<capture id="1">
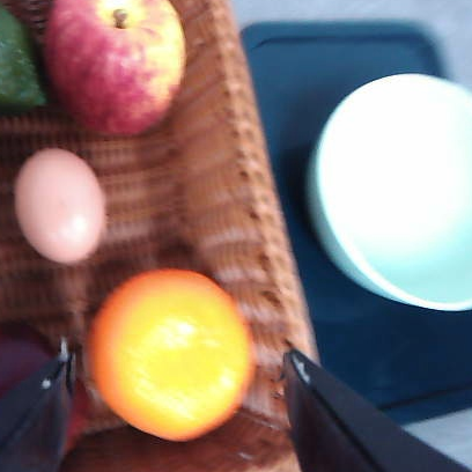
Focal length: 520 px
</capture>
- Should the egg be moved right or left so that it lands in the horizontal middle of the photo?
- Right.
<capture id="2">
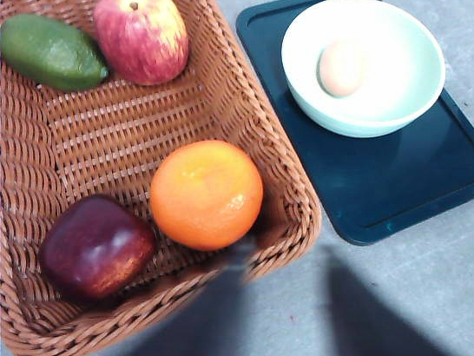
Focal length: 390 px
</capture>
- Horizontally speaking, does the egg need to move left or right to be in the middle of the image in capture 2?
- Left.
